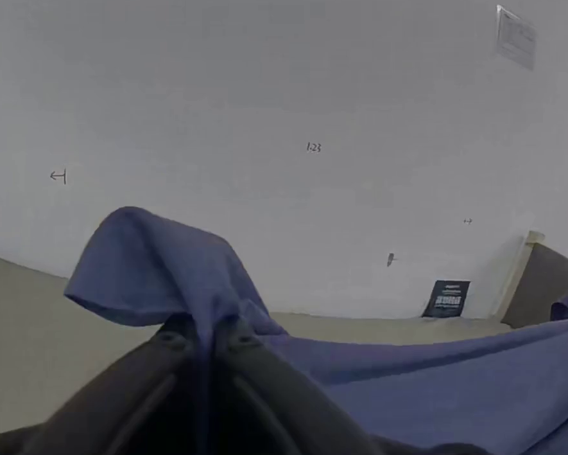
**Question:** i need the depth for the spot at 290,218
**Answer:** 98.5 cm

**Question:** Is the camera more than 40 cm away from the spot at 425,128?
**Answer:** Yes

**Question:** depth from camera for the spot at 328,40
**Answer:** 84.4 cm

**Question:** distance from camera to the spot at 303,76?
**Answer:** 86.1 cm

